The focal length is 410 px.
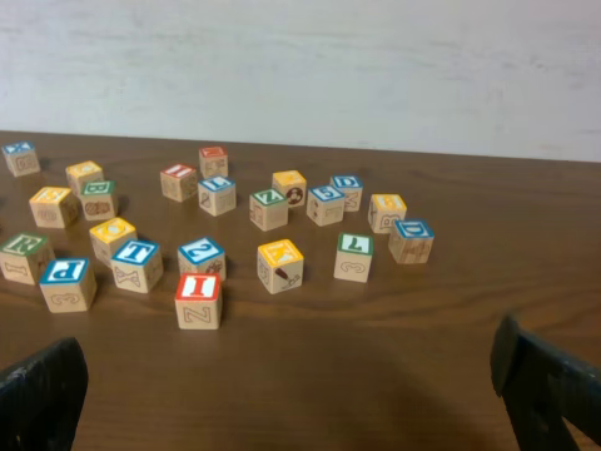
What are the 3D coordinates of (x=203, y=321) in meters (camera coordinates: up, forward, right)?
(-0.070, 0.296, -0.072)

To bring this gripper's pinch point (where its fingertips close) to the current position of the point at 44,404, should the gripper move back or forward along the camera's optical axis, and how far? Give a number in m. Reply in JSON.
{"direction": "back", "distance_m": 0.019}

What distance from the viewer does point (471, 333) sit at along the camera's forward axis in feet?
1.04

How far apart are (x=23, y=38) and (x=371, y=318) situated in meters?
0.57

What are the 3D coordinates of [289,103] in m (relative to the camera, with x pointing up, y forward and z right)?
(0.172, 0.572, -0.015)

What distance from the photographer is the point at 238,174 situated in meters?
0.51

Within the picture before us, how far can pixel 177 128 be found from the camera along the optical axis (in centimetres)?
59.0

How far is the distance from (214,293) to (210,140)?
0.36 metres

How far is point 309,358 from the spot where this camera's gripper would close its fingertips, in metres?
0.20

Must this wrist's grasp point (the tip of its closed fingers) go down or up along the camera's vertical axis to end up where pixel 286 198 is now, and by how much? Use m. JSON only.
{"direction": "up", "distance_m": 0.062}

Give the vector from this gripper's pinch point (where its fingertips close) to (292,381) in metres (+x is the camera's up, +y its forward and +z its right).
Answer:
(-0.069, 0.176, -0.002)

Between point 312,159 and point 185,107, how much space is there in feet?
0.65

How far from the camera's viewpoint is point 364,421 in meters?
0.25

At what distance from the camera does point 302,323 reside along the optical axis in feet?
1.03

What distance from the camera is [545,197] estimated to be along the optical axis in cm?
51.6

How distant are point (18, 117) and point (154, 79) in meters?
0.22

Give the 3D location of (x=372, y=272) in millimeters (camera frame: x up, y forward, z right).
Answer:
(-42, 371, 65)

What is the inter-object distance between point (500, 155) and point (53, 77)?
656mm

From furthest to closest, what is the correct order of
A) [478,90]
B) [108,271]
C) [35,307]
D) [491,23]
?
[478,90] → [491,23] → [108,271] → [35,307]

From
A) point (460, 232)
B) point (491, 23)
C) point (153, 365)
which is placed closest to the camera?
point (153, 365)

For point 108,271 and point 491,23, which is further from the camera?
point 491,23

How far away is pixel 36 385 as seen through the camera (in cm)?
7.3

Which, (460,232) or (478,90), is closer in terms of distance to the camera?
(460,232)

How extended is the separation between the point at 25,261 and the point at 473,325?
1.179 feet

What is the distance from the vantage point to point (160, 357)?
0.28 meters

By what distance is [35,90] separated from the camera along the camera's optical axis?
0.56 metres

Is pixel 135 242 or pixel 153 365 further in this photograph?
pixel 135 242
